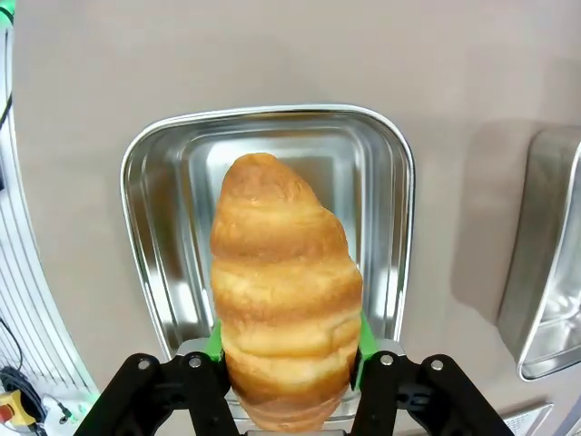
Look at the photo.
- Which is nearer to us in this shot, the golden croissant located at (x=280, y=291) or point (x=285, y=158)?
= golden croissant located at (x=280, y=291)
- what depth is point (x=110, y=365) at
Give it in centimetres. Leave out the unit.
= 24.8
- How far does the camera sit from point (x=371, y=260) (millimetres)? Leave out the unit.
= 199
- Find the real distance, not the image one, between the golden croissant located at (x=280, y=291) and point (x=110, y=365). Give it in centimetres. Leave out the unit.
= 24.7
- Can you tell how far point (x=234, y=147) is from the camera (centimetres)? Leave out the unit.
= 17.9
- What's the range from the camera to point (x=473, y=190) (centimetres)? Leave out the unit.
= 18.7
